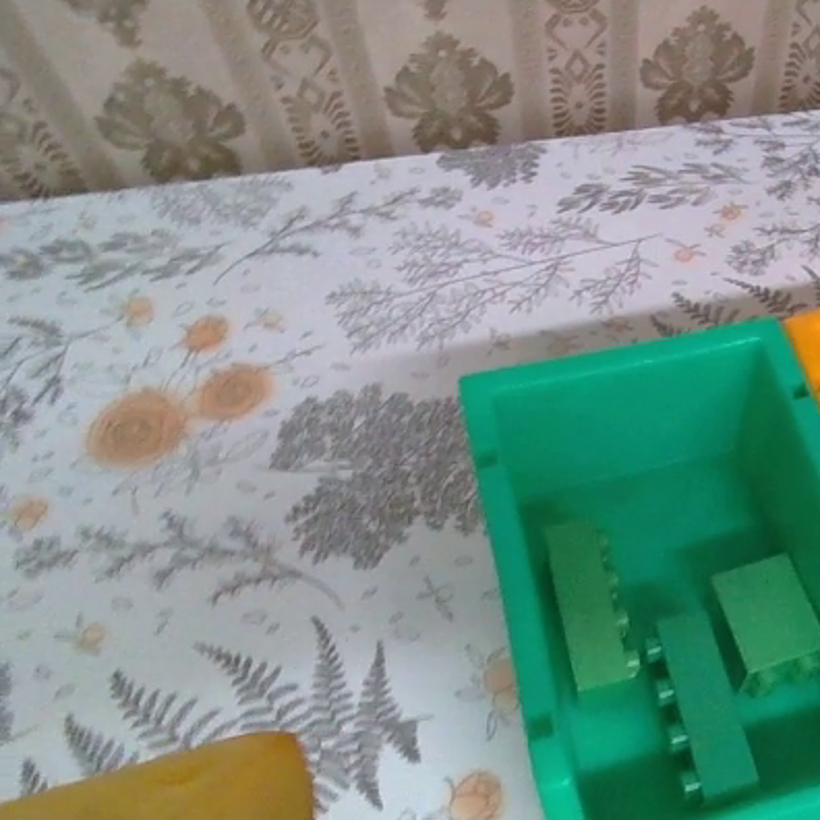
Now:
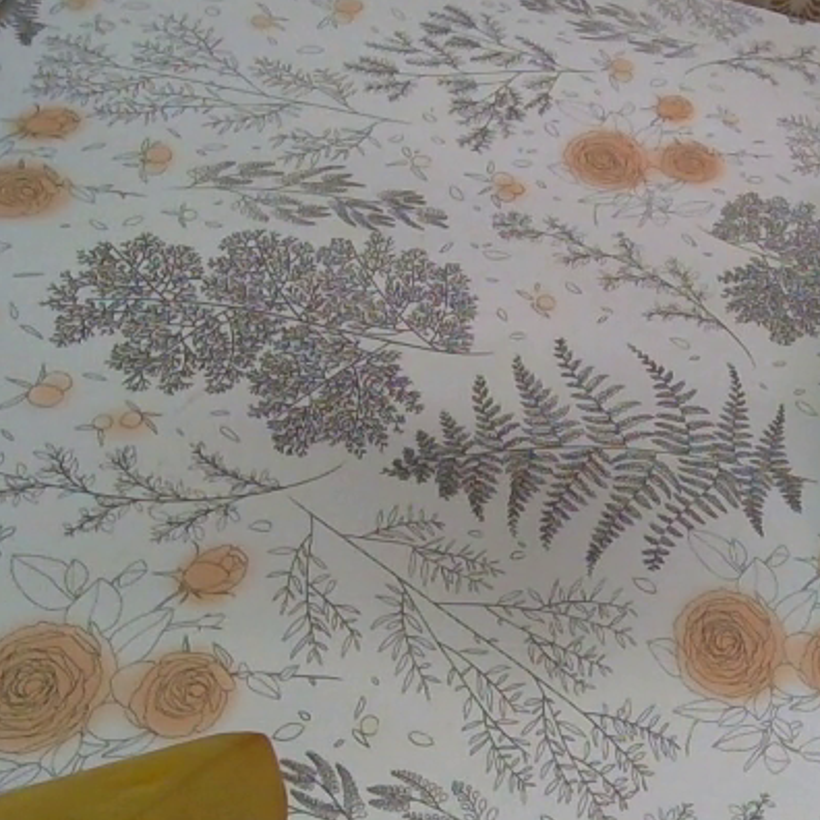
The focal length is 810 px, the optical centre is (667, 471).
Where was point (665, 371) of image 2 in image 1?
[242, 659]
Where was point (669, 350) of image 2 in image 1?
[243, 632]
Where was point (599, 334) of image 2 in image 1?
[160, 647]
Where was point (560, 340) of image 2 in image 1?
[115, 675]
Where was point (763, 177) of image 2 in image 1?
[318, 374]
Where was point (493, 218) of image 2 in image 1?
[15, 557]
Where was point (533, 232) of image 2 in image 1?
[65, 555]
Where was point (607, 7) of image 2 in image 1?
[112, 240]
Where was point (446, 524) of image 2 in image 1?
out of view
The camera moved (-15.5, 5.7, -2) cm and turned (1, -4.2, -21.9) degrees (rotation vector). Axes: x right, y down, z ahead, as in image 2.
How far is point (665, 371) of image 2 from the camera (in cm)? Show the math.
In image 1: (242, 659)
Lens distortion: small
Corrected for the turn = (242, 659) rotated by (-1, 4.2, 21.9) degrees = (273, 511)
Shift in x = 273 - 665 = -392 px
Pixels from centre = 273 - 667 = -394 px
Depth = (focal length × move right - pixels from centre × move ahead) / shift = (810 × (-15.5) - (-394) × (-2)) / (-392) = (-12555 - 788) / (-392) = -13343 / (-392) = 34.0 cm
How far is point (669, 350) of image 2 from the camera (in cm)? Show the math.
In image 1: (243, 632)
Lens distortion: small
Corrected for the turn = (243, 632) rotated by (-1, 4.2, 21.9) degrees = (284, 487)
Shift in x = 284 - 669 = -385 px
Pixels from centre = 284 - 667 = -383 px
Depth = (focal length × move right - pixels from centre × move ahead) / shift = (810 × (-15.5) - (-383) × (-2)) / (-385) = (-12555 - 766) / (-385) = -13321 / (-385) = 34.6 cm
